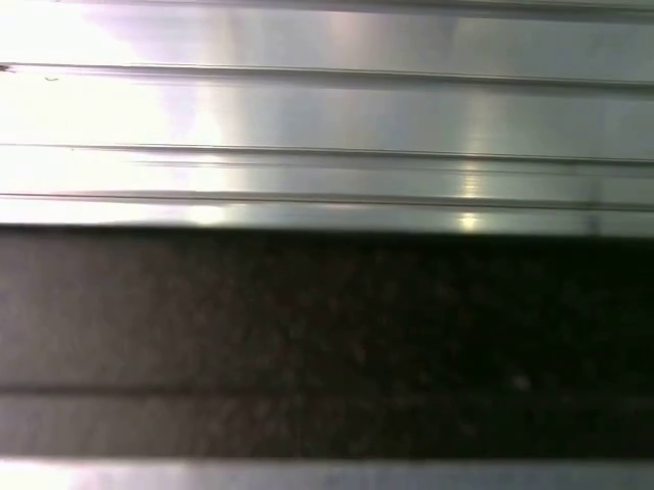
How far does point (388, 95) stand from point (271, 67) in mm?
57

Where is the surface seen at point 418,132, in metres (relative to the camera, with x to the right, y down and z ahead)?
(0.045, -0.059, 0.199)

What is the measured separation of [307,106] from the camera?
7.62 inches

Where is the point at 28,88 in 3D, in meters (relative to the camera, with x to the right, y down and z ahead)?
(-0.145, -0.079, 0.194)

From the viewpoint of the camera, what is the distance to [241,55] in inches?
7.46

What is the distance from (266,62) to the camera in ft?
0.622

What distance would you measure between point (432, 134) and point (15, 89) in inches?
8.00

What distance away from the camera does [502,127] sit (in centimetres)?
20.1

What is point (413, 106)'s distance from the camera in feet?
0.642

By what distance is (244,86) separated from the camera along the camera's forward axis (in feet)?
0.627

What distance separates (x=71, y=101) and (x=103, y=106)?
0.016m

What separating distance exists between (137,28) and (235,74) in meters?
0.050

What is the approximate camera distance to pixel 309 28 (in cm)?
19.0

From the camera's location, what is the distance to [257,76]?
0.625 ft

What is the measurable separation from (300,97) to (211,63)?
0.147ft

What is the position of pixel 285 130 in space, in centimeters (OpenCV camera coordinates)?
(-2.0, -5.9, 19.6)

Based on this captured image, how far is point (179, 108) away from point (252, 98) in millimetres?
36

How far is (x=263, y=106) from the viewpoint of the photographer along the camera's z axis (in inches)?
7.59
